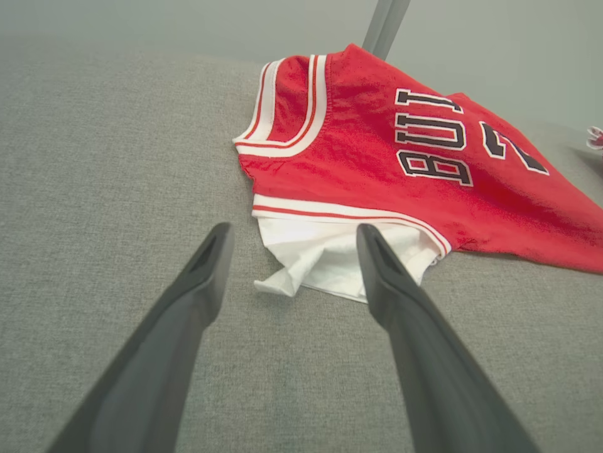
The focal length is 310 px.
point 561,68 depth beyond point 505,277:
0.478 m
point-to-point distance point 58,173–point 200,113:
0.131 m
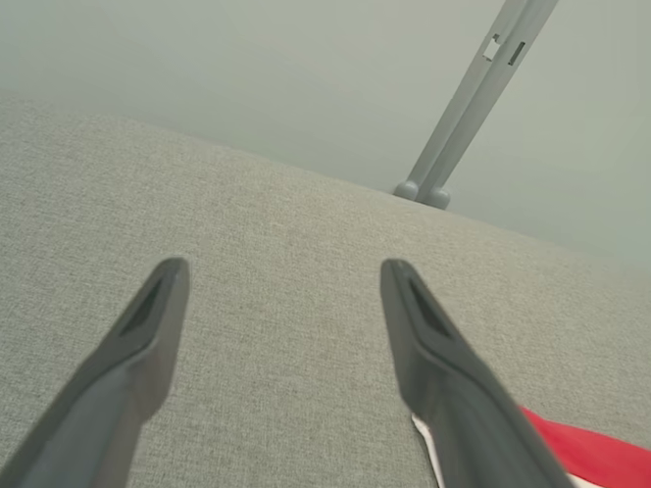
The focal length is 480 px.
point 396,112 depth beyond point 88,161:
0.317 m
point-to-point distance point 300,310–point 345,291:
0.043 m
